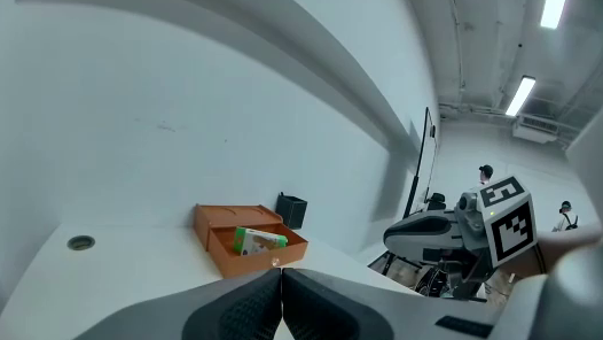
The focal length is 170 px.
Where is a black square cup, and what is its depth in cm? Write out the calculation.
Position in the image: (291, 211)
Edge pixels: (275, 207), (304, 216)
Apparent size = √((304 − 275)² + (216 − 207)²) = 30 px
True size ≈ 15.7 cm
Depth = focal length × true size / apparent size = 170 × 15.7 / 30 = 89.0 cm
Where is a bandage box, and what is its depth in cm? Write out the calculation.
Position in the image: (259, 239)
Edge pixels: (234, 239), (276, 248)
Apparent size = √((276 − 234)² + (248 − 239)²) = 43 px
True size ≈ 14.3 cm
Depth = focal length × true size / apparent size = 170 × 14.3 / 43 = 56.5 cm
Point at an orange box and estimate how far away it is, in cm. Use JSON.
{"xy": [220, 225], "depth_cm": 55.1}
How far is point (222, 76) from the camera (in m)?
0.602
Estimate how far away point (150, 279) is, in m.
0.329
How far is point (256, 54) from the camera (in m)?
0.656
